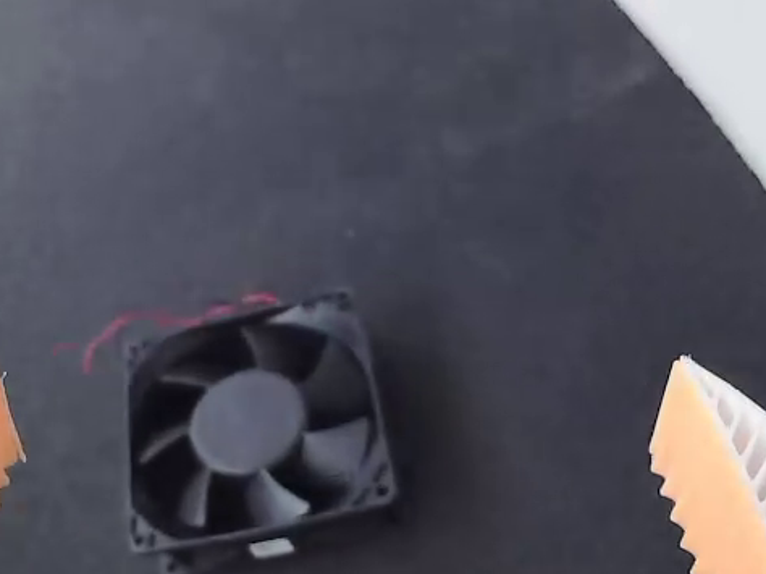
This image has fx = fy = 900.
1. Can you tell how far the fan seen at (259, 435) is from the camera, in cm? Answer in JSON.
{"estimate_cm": 30.2}
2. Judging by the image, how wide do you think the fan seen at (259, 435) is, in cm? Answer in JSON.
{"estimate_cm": 8.9}
